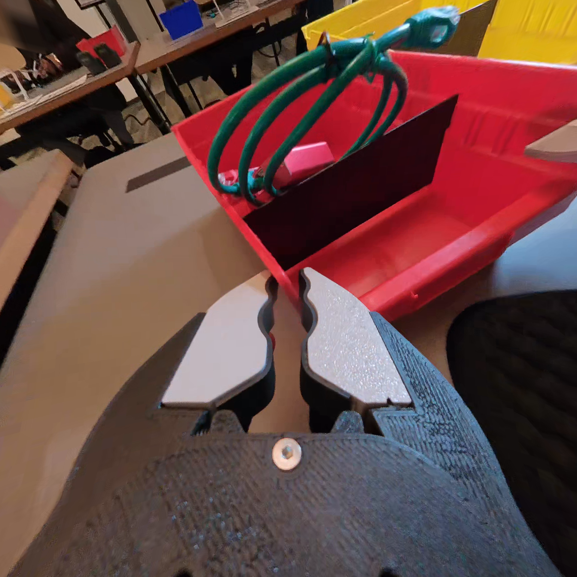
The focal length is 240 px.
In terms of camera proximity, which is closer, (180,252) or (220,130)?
(220,130)

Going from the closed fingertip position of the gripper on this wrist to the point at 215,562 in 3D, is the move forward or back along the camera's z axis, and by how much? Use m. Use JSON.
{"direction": "back", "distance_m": 0.107}

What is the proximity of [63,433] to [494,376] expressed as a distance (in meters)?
0.337

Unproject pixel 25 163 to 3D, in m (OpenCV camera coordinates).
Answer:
(-0.553, -0.262, 0.508)

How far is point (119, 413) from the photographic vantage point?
61 millimetres

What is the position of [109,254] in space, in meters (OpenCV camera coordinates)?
(-0.259, -0.049, 0.350)

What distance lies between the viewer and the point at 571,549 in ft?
0.343

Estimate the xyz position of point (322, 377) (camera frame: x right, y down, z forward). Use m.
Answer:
(0.010, 0.026, 0.070)

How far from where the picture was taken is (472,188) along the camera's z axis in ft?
0.683

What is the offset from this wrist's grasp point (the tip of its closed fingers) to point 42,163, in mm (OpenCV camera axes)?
(-489, -240, 337)

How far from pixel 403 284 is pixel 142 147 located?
2.163 feet

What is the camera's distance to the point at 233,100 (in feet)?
0.879

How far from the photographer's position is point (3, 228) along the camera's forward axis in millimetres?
354

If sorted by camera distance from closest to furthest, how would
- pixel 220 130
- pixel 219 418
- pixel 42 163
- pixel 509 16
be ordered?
pixel 219 418 → pixel 220 130 → pixel 509 16 → pixel 42 163

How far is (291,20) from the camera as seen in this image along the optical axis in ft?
4.231

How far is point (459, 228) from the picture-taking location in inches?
8.70

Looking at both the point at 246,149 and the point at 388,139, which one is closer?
the point at 246,149

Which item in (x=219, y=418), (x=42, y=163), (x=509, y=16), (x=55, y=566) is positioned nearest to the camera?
(x=55, y=566)

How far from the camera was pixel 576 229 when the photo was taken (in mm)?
199

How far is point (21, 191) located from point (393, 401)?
0.647 metres

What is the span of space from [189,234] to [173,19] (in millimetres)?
1701

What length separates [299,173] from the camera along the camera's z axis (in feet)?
0.672

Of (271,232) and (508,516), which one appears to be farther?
(271,232)

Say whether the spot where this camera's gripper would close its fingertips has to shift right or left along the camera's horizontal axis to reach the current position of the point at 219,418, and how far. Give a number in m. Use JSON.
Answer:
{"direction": "left", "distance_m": 0.017}

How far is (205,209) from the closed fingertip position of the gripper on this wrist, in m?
0.262

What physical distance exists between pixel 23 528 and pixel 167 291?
0.686ft

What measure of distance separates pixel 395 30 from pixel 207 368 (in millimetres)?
171
